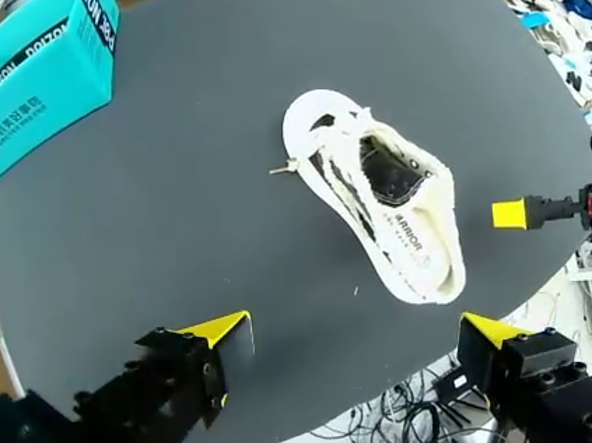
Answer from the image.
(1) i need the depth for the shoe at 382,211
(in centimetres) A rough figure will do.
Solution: About 22 cm
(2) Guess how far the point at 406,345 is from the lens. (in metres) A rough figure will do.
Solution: About 0.29 m
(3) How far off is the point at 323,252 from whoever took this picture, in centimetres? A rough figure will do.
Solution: About 31 cm
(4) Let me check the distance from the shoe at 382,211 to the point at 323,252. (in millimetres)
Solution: About 102 mm
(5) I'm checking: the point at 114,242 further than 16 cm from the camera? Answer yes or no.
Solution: Yes
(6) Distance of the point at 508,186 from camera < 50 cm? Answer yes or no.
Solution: Yes
